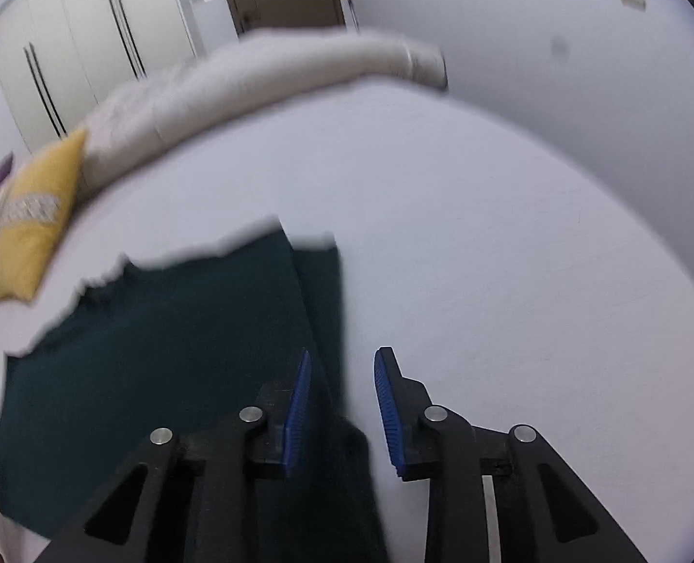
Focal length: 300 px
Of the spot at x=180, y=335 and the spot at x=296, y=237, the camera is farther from the spot at x=296, y=237.
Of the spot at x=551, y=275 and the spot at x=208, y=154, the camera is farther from the spot at x=208, y=154.
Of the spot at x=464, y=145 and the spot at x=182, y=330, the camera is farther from the spot at x=464, y=145.
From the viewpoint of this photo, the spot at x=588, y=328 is 15.4 cm away.
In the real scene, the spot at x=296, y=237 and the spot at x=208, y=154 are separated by 33.7 cm, point to point.
